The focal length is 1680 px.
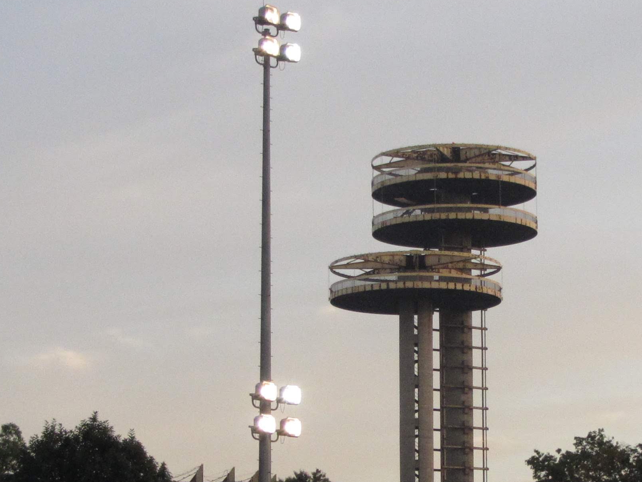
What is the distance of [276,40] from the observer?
54.5m

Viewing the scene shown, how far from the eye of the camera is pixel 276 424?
5423 cm

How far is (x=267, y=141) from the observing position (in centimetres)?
5287

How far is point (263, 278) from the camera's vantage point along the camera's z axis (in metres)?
52.0

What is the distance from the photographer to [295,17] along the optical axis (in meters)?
55.1

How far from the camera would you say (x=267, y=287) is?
51.9 m
